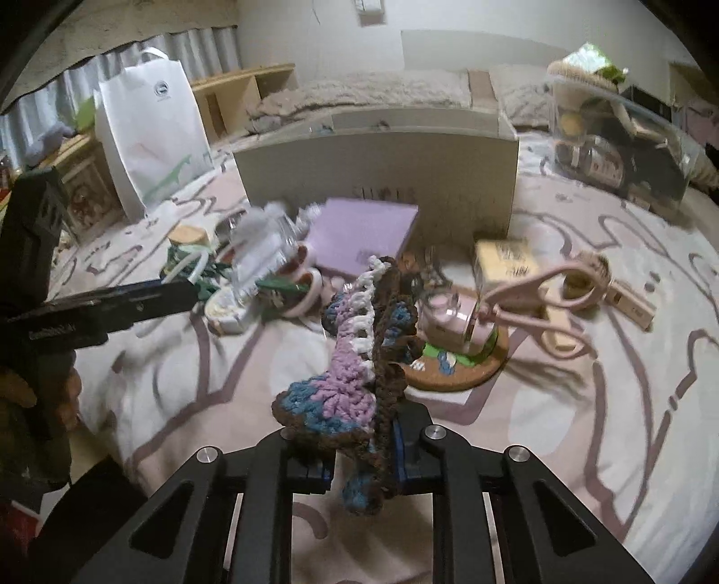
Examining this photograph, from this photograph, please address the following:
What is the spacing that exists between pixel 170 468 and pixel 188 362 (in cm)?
9.4

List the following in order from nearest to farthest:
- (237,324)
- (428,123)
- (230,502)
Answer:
(230,502) → (237,324) → (428,123)

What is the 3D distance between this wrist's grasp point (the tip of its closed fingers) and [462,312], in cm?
8.2

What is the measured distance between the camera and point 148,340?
0.728ft

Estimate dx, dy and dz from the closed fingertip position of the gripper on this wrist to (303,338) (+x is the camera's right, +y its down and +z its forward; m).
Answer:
(-0.046, -0.014, 0.077)

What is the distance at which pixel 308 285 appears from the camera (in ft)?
0.716

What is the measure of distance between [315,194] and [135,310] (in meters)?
0.217

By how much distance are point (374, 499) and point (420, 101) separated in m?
0.982

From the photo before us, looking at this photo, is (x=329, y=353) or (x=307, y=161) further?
(x=307, y=161)

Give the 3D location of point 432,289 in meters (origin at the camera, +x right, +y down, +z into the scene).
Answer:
(0.050, -0.014, 0.195)

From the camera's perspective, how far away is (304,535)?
0.340ft

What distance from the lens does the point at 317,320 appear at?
0.714 feet

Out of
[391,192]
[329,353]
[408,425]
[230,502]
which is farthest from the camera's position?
[391,192]

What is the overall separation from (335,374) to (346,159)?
0.712 ft

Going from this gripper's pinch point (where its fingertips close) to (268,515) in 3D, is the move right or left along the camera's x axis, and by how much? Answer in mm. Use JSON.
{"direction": "left", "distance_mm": 21}

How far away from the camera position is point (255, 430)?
15.2 cm

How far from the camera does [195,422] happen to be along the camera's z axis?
157 millimetres

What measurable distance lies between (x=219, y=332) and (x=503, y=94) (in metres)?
1.080

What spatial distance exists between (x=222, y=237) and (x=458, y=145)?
27.5 centimetres

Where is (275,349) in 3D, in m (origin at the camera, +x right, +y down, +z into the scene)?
(-0.066, 0.031, 0.202)

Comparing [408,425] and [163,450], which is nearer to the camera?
[408,425]

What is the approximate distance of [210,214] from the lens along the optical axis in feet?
1.404

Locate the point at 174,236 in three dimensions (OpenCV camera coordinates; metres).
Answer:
(-0.283, -0.109, 0.338)

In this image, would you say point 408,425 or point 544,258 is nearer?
point 408,425

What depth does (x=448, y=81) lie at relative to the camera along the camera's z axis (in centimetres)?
71.1

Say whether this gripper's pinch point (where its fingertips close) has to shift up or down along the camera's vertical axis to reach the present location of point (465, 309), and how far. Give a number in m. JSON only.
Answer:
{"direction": "up", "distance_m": 0.036}

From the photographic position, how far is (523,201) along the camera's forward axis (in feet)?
1.066
